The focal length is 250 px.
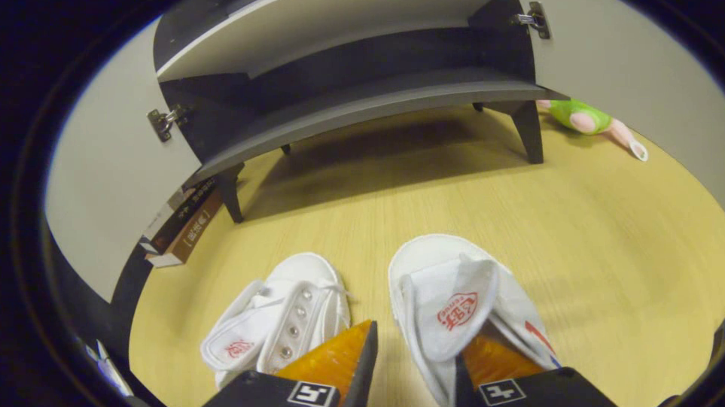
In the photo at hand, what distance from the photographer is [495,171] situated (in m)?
0.28

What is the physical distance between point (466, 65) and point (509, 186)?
0.33 meters

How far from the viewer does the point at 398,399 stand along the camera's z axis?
11.4cm

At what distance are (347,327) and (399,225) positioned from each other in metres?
0.13

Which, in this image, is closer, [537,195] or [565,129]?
[537,195]

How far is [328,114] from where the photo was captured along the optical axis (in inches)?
9.95

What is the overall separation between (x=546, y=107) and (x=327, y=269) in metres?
0.52

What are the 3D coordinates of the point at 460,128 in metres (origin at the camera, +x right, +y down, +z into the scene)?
(0.175, -0.165, 0.405)

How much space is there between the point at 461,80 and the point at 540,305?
0.30 metres

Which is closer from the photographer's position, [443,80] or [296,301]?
[296,301]

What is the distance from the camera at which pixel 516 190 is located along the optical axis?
0.780 feet

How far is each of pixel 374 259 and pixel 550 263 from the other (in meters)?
0.17

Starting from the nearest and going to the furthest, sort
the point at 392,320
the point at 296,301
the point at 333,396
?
the point at 333,396, the point at 296,301, the point at 392,320

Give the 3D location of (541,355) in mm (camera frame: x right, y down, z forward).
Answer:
(80, 78, 66)

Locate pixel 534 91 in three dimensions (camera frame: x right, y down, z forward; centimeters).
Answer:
(17.3, -14.6, 18.3)

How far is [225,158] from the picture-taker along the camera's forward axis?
0.884 ft

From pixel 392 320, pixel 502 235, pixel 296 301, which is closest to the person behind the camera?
pixel 296 301

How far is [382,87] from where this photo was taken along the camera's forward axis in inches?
12.23

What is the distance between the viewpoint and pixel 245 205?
425 millimetres

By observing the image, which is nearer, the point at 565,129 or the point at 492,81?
the point at 492,81

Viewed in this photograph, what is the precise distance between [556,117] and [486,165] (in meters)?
0.23

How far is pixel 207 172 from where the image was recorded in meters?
0.28

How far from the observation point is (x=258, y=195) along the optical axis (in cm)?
43.6
